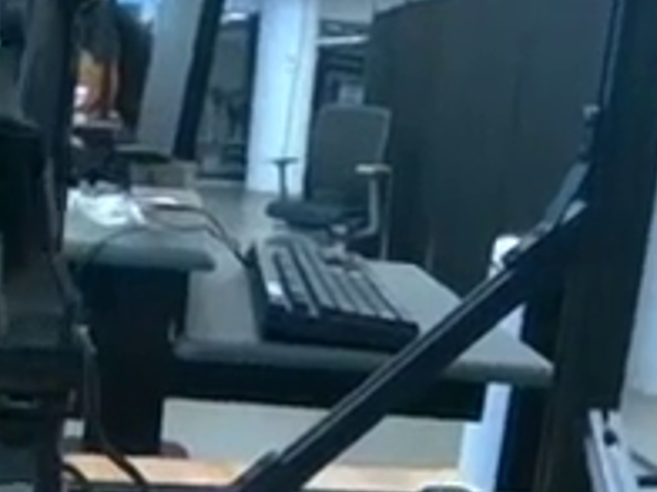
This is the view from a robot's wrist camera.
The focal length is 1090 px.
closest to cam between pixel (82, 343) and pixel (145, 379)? pixel (82, 343)
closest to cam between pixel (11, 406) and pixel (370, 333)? pixel (11, 406)
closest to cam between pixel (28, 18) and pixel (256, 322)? pixel (28, 18)
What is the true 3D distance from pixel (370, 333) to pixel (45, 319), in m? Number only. 0.451
